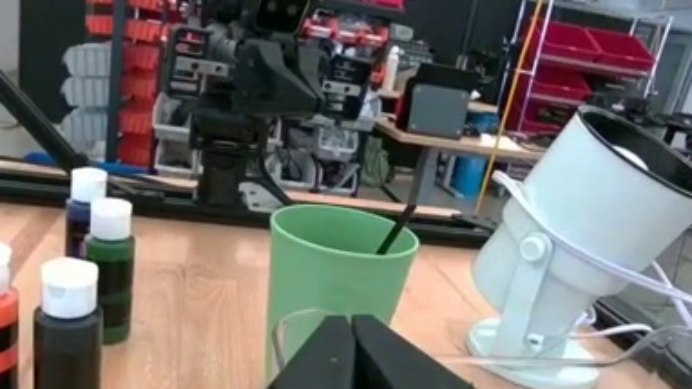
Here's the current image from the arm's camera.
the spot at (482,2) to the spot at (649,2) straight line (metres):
1.20
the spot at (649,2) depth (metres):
3.92
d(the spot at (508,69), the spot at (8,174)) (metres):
3.08
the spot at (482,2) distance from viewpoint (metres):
3.48
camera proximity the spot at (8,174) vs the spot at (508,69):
spot at (8,174)
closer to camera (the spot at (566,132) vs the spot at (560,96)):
spot at (566,132)
